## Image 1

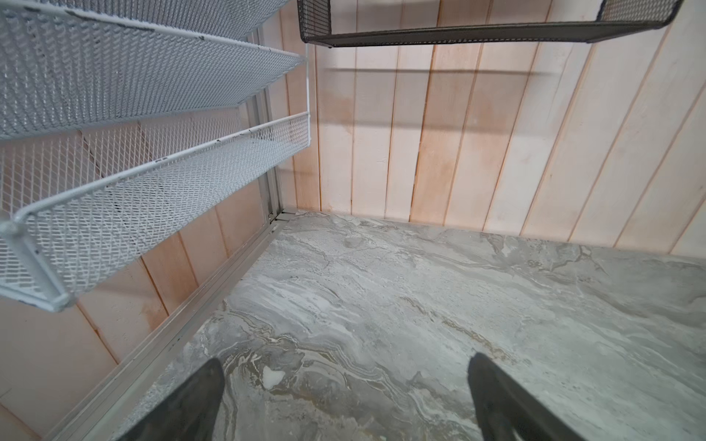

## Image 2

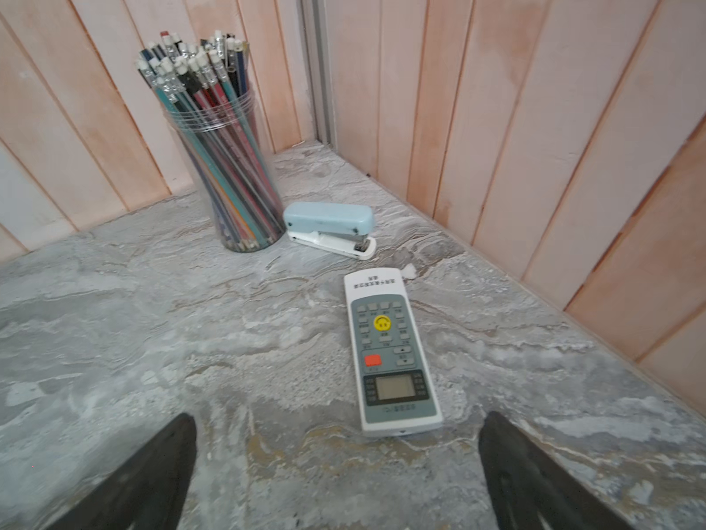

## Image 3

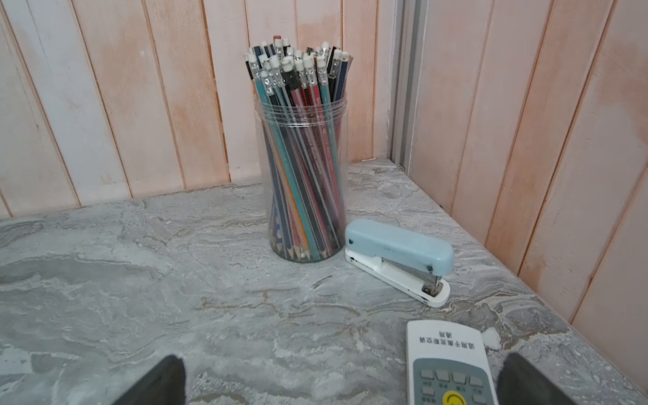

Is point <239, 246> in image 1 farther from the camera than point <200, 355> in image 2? Yep.
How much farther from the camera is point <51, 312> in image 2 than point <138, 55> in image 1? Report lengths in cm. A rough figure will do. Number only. 15
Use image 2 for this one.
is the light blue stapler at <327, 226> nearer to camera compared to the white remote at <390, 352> Nope.
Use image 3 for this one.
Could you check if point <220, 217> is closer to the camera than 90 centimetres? Yep.
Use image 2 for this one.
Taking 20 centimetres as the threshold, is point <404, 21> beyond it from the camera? Yep.
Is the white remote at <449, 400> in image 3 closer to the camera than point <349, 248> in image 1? Yep.
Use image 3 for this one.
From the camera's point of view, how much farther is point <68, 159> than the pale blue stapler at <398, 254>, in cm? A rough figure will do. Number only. 16
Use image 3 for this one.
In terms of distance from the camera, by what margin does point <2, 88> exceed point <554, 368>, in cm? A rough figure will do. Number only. 16
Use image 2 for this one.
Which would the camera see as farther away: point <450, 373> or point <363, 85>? point <363, 85>
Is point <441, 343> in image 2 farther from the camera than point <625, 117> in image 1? Nope.
